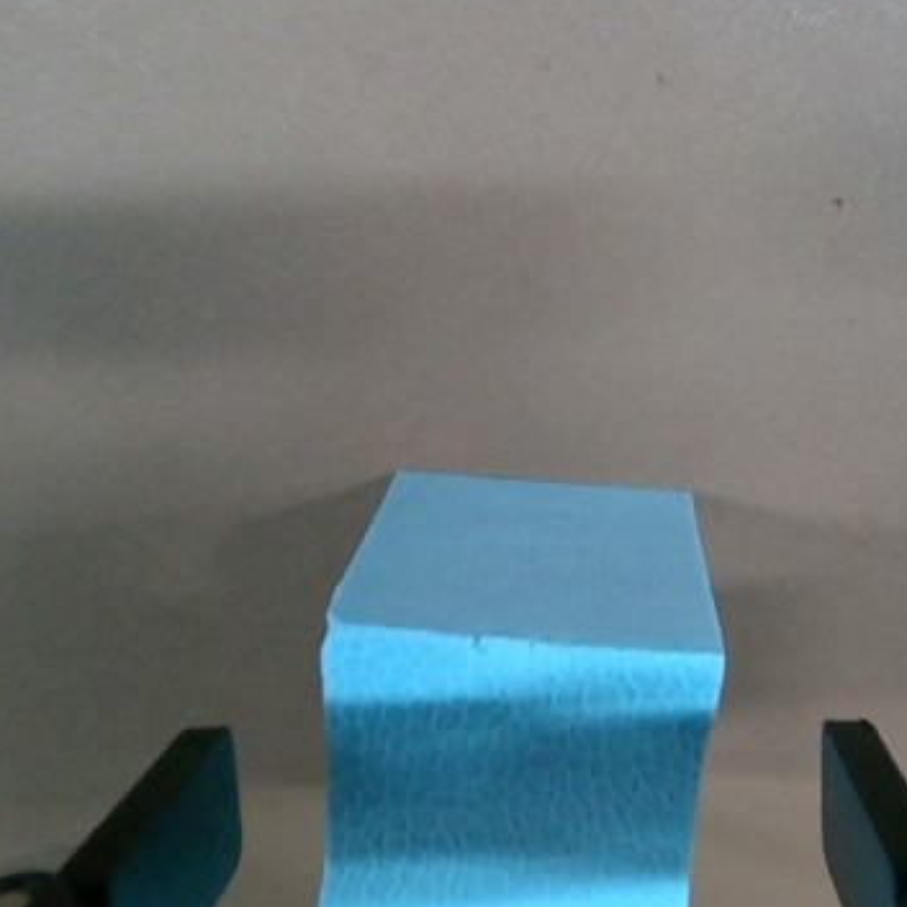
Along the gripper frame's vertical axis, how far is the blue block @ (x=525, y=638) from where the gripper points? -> 2.9 cm up
